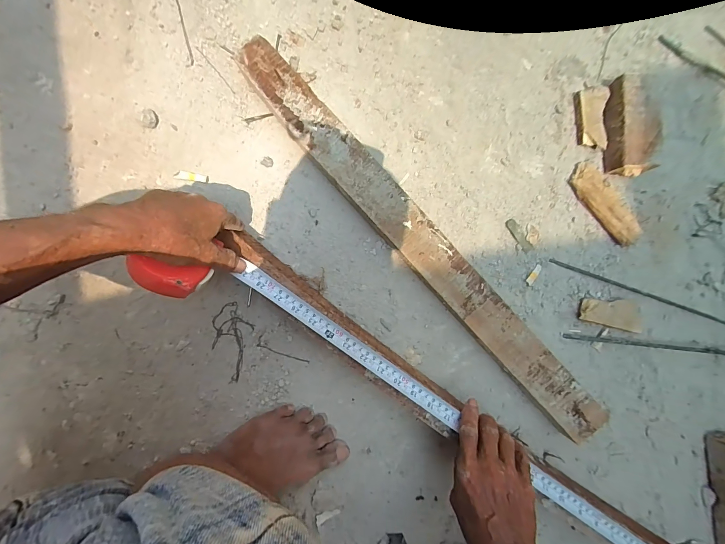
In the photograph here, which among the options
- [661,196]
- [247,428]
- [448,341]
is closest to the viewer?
[247,428]

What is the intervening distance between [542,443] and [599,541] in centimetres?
11.7

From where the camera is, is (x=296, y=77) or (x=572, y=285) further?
(x=572, y=285)

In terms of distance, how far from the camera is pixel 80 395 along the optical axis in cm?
43.4

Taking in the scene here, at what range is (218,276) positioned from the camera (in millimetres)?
447

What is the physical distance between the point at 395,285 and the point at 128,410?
0.40 m

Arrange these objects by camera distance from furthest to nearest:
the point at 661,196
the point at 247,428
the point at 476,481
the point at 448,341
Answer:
1. the point at 661,196
2. the point at 448,341
3. the point at 247,428
4. the point at 476,481

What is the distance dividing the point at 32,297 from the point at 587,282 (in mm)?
791

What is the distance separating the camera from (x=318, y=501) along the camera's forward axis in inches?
17.40

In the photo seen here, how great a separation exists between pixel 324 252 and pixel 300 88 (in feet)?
0.73

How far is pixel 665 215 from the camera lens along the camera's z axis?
519 millimetres

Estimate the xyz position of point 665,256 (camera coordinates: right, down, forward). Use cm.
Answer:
(49.1, -2.5, 52.1)

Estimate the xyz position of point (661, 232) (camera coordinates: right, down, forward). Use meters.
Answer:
(0.476, -0.063, 0.512)

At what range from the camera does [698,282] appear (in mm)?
518

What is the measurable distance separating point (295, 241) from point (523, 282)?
0.34 m

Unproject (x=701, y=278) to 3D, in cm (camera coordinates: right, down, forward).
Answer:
(54.5, 1.1, 51.7)

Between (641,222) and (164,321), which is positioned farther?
(641,222)

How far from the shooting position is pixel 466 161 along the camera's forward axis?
19.29 inches

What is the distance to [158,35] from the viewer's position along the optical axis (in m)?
0.47

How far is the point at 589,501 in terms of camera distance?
0.41 m

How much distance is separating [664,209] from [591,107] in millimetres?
206

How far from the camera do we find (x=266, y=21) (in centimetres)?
47.9

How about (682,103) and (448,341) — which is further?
(682,103)
